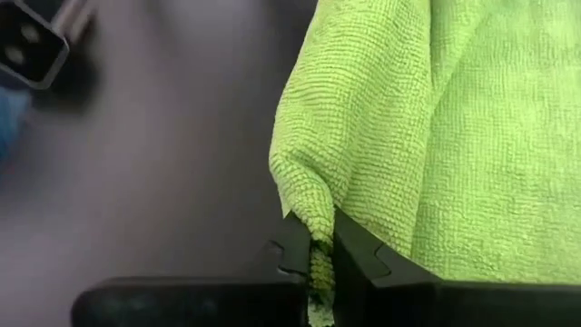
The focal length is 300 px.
Is pixel 402,125 less than 83mm away from where the picture was taken? Return a boolean. false
What's the depth of pixel 305,218 in this frame, in mm? 87mm
i need the depth for pixel 242,204
I need it in mm. 138mm
Between pixel 178,91 and pixel 445,240, what's closest to the camera? pixel 445,240
Pixel 463,210 from pixel 402,125, distance, in mm? 43mm
Tell me the distance from the viewpoint to pixel 463,210. I need it in mm. 117mm
Pixel 566,94 to pixel 445,240, how far, in mm? 85mm
Range to pixel 566,94, in mm? 126mm
